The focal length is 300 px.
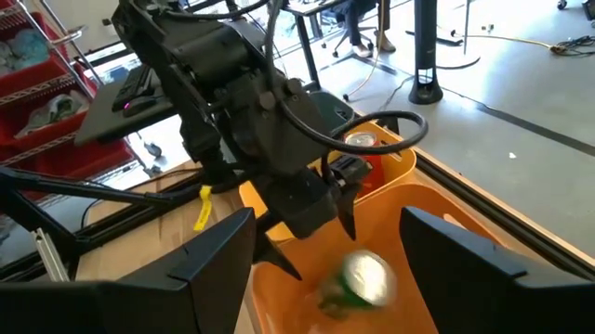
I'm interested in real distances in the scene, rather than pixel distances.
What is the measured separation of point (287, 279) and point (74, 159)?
2.32 metres

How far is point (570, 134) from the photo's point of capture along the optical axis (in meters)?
1.68

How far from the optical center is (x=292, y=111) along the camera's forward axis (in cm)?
23.0

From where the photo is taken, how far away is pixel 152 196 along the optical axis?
0.69 metres

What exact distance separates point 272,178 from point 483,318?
240mm

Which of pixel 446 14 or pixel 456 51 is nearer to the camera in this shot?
pixel 456 51

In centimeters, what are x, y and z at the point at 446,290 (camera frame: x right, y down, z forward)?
(3.7, 3.2, 7.8)

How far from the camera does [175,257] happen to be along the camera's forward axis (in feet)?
0.22

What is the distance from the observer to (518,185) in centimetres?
152.3

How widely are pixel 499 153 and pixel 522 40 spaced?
1.54 meters

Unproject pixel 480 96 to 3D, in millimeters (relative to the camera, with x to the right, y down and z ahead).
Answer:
(1270, -514, 2159)

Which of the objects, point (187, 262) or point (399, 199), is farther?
point (399, 199)

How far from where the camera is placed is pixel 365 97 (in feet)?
8.32

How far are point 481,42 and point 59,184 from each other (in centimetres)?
325.0

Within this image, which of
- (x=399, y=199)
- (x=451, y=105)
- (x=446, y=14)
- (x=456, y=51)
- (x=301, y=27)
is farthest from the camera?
(x=446, y=14)

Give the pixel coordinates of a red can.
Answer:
[361,140]

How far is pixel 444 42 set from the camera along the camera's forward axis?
9.621 feet

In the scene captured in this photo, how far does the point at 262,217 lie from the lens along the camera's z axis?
322 millimetres
